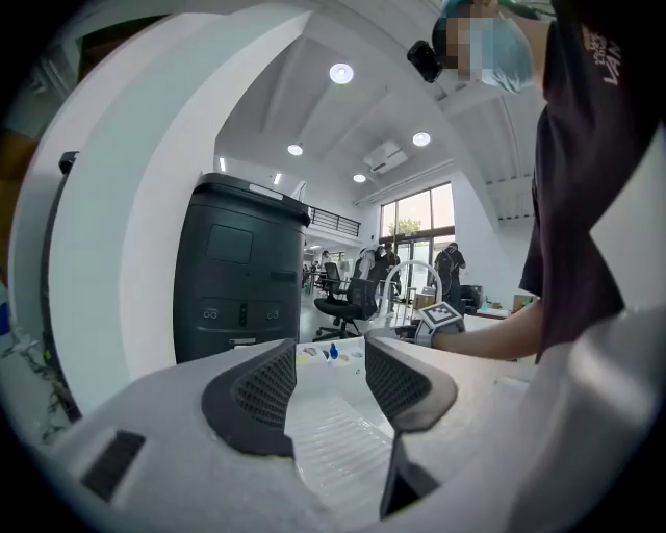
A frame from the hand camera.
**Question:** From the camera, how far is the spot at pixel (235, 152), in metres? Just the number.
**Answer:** 4.147

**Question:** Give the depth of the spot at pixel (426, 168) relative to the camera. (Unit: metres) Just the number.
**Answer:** 4.286

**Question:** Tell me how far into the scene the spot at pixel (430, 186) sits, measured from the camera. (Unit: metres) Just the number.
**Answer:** 4.790

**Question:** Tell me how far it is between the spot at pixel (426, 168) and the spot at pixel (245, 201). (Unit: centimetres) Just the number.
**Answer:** 587.5

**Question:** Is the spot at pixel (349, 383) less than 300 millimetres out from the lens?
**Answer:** No.

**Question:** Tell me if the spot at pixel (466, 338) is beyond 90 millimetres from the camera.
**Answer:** Yes.

